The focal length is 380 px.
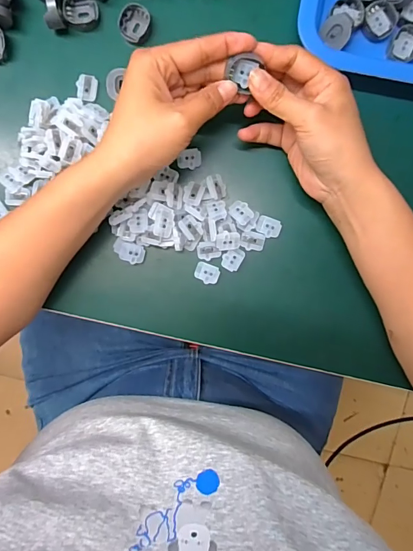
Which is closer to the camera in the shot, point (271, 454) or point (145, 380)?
point (271, 454)

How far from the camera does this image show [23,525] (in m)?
0.201

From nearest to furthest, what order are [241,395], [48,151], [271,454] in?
[271,454] < [48,151] < [241,395]

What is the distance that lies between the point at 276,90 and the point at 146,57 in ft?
0.307

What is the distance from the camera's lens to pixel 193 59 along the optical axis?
26.5 cm

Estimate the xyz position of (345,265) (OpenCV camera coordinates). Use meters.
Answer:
(0.123, -0.009, 0.341)

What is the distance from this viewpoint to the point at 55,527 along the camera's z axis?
210mm

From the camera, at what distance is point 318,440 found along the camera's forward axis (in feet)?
1.708

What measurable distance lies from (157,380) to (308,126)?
0.316m

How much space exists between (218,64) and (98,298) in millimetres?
221

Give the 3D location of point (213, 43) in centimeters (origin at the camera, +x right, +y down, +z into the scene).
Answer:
(0.5, -15.9, 26.2)

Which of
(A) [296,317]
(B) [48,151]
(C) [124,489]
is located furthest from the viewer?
(A) [296,317]

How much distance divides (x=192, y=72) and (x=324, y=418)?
0.459m

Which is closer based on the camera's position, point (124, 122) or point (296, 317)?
point (124, 122)

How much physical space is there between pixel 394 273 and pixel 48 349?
0.400 m

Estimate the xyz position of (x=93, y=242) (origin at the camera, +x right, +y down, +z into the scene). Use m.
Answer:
(-0.101, -0.030, 0.344)

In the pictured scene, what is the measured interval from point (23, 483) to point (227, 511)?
0.121 m

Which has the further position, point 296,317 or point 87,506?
point 296,317

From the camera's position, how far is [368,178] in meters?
0.280

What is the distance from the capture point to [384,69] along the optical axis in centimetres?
33.2

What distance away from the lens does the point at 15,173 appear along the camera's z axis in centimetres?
33.7

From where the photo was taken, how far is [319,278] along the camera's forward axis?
1.144ft

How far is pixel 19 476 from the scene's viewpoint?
0.226 meters
